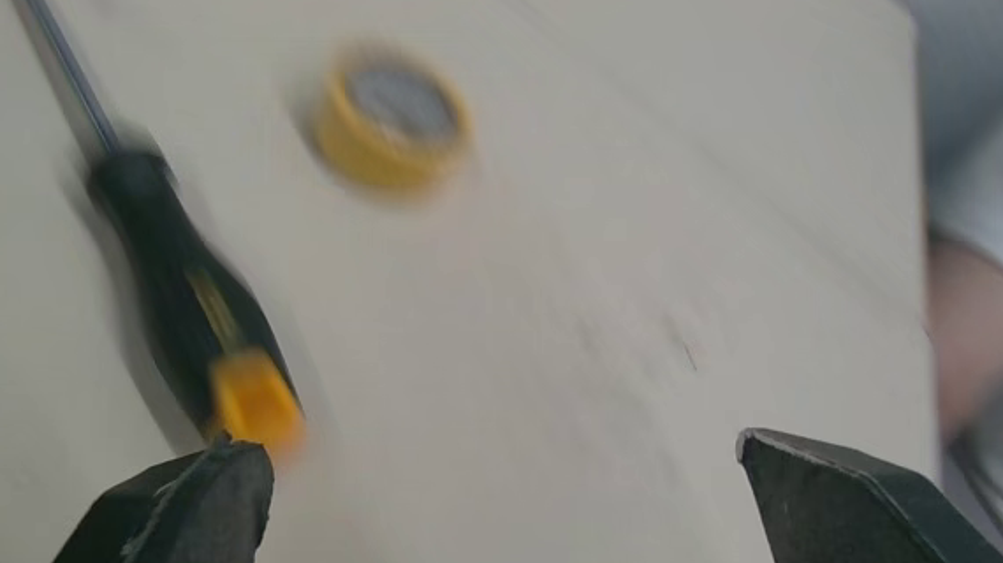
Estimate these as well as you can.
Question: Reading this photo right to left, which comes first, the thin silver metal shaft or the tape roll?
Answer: the tape roll

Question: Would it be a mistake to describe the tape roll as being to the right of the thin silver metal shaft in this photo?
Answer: no

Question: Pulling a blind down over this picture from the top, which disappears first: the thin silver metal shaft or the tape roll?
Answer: the thin silver metal shaft

